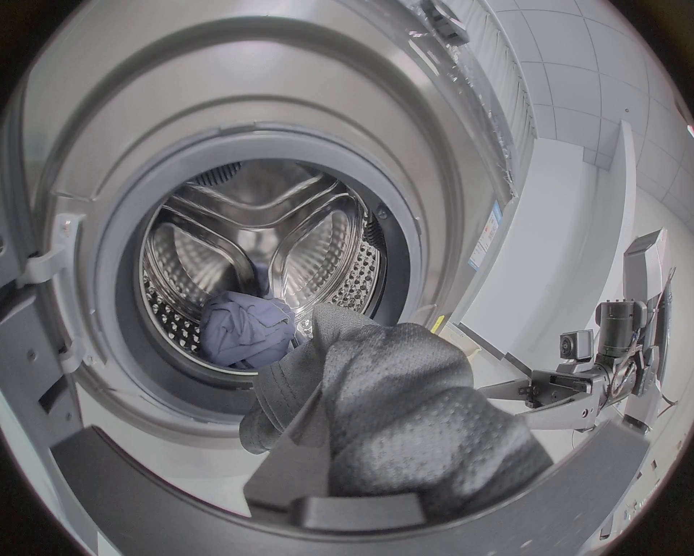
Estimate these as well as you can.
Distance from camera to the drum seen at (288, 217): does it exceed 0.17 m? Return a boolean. true
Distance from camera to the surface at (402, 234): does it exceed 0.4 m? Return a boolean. false
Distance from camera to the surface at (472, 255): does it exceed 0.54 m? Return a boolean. false
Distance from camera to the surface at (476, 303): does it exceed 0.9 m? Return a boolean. true
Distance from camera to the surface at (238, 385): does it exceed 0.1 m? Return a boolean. true
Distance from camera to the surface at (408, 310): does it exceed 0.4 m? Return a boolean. false
